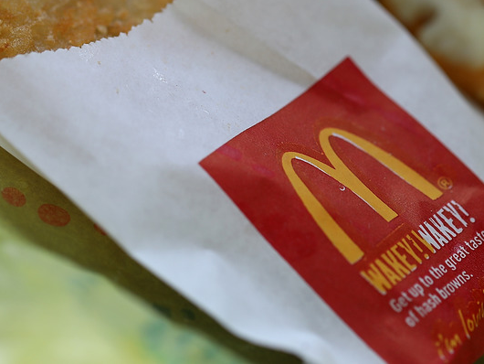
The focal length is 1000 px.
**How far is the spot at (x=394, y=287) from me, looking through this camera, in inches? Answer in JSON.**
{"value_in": 7.6}

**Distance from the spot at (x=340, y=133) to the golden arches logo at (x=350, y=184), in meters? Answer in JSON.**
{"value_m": 0.012}

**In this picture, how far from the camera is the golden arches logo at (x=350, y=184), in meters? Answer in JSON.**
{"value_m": 0.197}

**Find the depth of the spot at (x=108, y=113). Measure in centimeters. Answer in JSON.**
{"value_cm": 18.6}

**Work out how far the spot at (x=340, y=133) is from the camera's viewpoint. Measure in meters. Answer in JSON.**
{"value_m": 0.203}

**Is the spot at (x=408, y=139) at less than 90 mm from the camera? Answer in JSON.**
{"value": false}

